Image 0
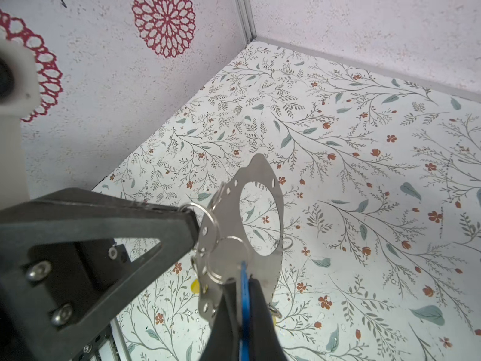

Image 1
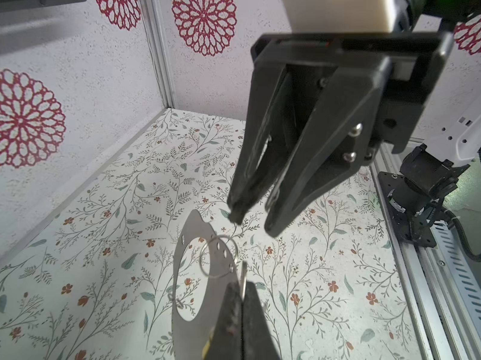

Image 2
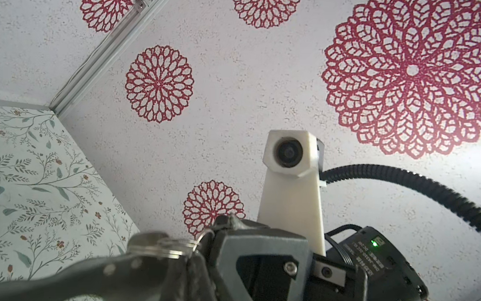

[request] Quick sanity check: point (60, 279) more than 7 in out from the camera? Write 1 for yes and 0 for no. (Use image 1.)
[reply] 1
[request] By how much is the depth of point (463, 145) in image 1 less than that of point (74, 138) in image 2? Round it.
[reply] 13 in
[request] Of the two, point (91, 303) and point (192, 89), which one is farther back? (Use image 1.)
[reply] Point (192, 89)
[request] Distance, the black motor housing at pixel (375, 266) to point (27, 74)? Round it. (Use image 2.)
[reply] About 28 in
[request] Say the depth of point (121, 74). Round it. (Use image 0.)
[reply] About 21 in
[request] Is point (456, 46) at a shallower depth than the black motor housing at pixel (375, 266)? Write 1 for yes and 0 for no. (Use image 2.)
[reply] 0
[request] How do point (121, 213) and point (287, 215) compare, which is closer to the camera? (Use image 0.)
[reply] Point (121, 213)
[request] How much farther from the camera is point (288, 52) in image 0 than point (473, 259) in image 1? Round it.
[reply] 7 in
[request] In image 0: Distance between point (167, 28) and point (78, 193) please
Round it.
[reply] About 23 in
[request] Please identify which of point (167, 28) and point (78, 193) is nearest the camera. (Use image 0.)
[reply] Point (78, 193)
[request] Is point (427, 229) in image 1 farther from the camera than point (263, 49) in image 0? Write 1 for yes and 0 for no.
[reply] 0
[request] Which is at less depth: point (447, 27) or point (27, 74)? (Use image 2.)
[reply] Point (27, 74)
